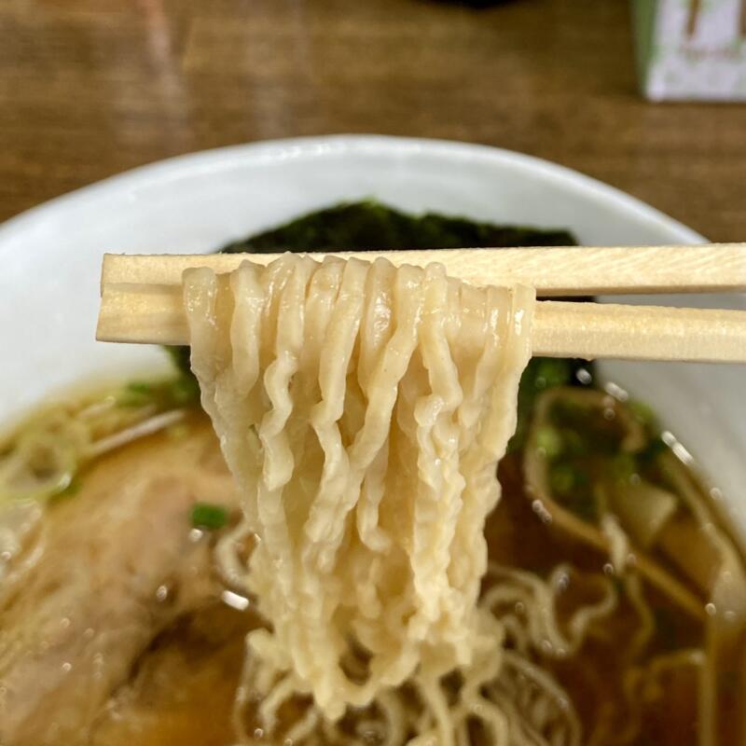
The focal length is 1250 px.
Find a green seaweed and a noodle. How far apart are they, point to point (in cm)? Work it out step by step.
Green seaweed: at (411, 233), depth ≈ 29.9 cm
Noodle: at (359, 463), depth ≈ 21.2 cm
Offset in the image plane ≈ 5.0 cm
Depth offset = 29.9 - 21.2 = 8.7 cm
Distance = √(offset in the image plane² + depth offset²) = √(5.0² + 8.7²) = 10.0 cm
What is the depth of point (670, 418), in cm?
29.2
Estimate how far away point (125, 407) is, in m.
0.312
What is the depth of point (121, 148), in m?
0.360
